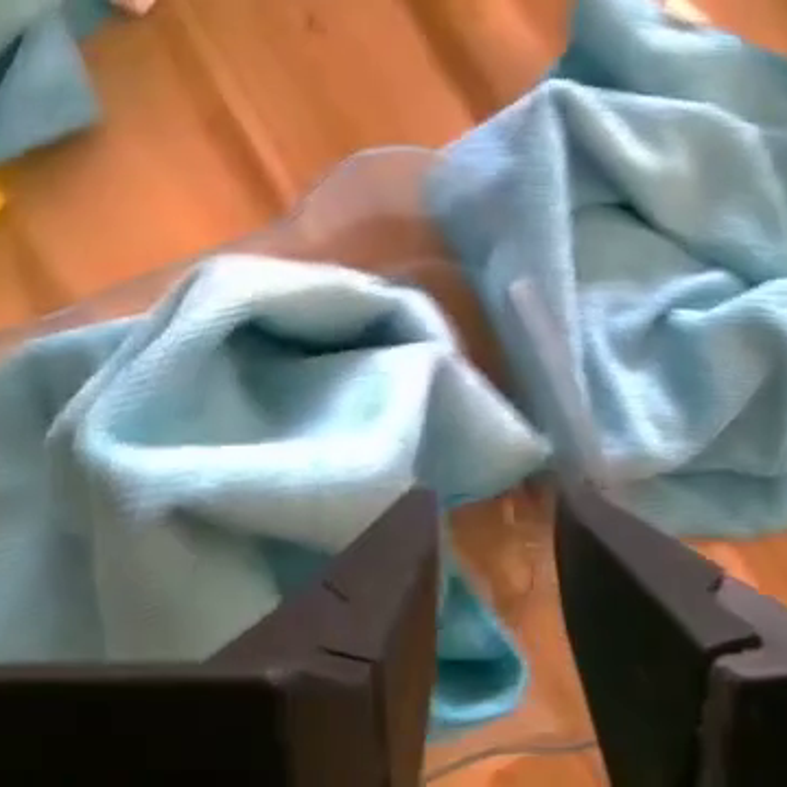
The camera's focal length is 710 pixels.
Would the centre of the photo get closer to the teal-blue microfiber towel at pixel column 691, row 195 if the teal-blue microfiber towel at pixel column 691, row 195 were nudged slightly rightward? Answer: No
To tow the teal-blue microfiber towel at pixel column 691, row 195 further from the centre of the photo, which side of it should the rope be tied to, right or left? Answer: Right
